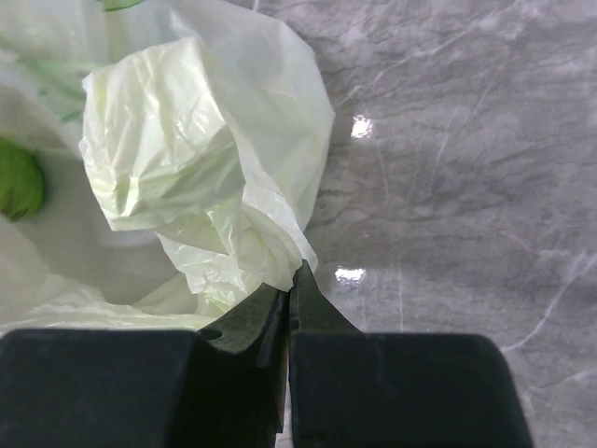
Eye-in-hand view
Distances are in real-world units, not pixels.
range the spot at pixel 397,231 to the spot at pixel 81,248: 245 millimetres.
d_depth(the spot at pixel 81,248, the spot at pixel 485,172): 95 millimetres.
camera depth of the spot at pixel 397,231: 215 millimetres.
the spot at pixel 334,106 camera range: 220 millimetres.
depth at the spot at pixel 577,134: 178 millimetres.
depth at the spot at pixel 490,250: 199 millimetres.
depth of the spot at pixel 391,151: 212 millimetres.
